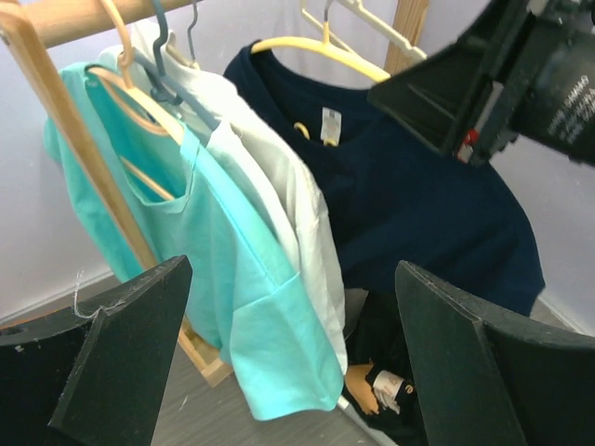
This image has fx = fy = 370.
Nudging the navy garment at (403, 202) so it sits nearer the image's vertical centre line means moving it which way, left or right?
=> left
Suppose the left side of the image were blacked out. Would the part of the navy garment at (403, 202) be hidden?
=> no
